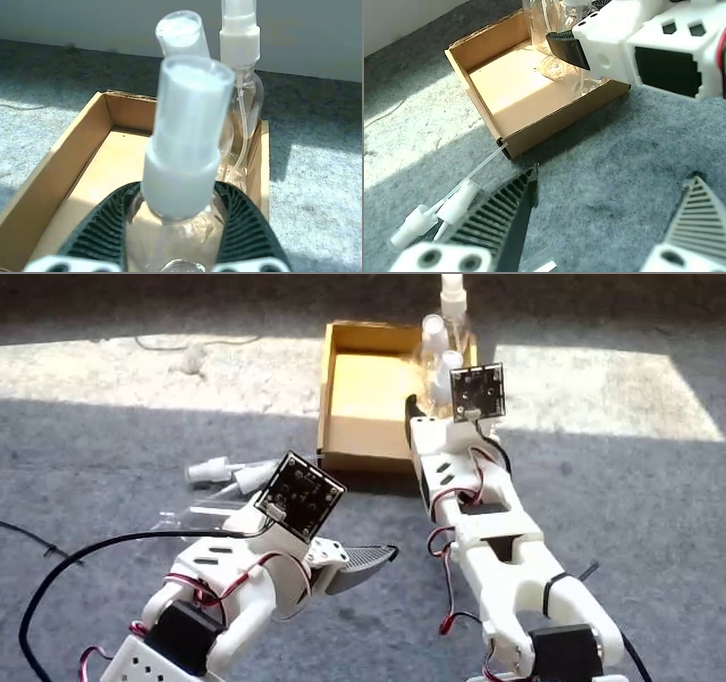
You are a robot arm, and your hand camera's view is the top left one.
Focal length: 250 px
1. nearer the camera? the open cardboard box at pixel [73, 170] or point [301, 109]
The open cardboard box at pixel [73, 170].
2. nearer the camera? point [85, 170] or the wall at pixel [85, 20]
Point [85, 170].
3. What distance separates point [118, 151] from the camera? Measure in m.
0.235 metres.
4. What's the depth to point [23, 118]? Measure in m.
0.266 metres.
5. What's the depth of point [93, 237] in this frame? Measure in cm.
7.9 centimetres.
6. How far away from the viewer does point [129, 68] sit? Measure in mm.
334 millimetres.
